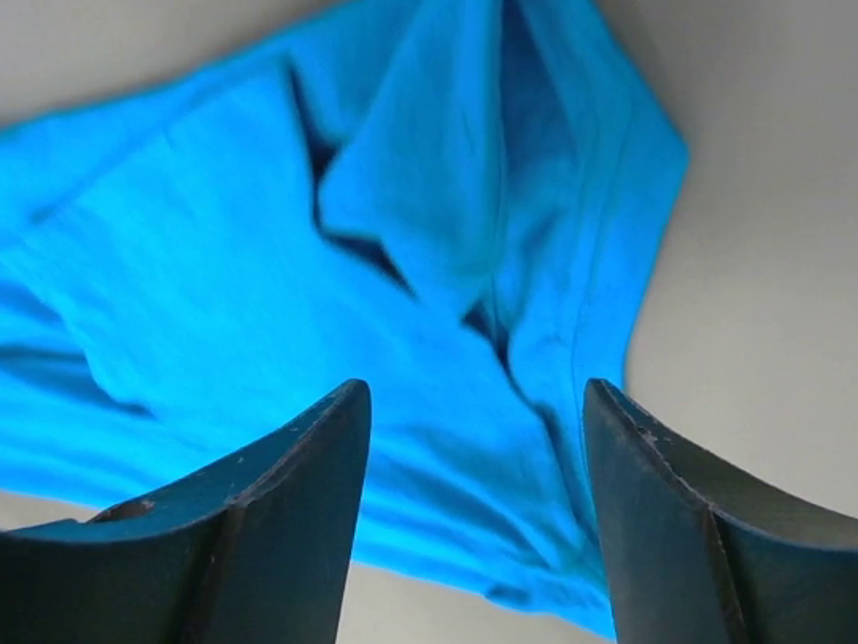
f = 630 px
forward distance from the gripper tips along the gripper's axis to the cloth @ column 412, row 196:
5 cm
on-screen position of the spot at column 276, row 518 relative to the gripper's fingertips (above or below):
Below
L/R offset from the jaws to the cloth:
Left: 2 cm
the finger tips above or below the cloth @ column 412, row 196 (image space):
Below
